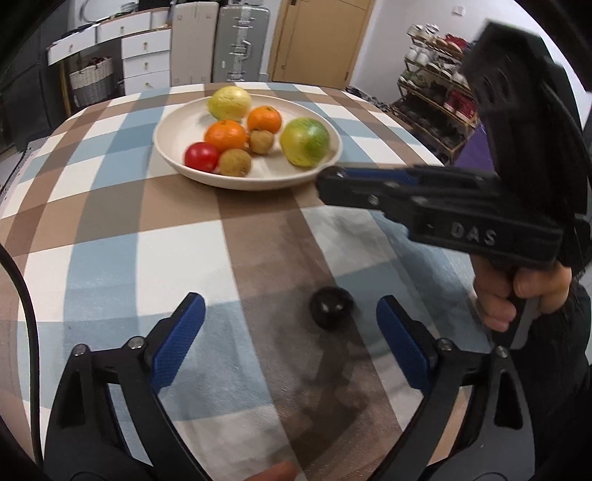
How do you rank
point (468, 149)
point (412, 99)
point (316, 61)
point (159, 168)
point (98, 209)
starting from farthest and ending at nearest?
point (316, 61) → point (412, 99) → point (468, 149) → point (159, 168) → point (98, 209)

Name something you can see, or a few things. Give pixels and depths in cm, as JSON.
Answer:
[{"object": "tablecloth", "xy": [111, 266], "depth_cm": 13.4}]

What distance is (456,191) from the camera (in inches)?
4.02

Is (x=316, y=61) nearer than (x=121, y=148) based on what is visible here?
No

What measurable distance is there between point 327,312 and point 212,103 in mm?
271

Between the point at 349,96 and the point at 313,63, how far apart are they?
6.378 ft

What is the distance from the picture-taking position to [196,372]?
10.9 centimetres

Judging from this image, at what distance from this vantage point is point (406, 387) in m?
0.12

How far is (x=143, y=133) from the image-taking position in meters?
0.25

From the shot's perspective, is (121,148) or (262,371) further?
(121,148)

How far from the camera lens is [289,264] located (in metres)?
0.17

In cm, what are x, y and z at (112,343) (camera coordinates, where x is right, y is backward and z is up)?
(-11.7, -10.2, -7.2)

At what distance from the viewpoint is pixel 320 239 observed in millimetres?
192

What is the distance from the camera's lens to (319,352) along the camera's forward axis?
133 millimetres

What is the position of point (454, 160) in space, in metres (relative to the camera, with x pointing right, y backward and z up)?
(1.182, -1.268, 0.523)

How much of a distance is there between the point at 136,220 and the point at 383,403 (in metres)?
0.24

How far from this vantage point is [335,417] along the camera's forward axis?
0.11 m

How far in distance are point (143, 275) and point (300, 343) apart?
0.392ft
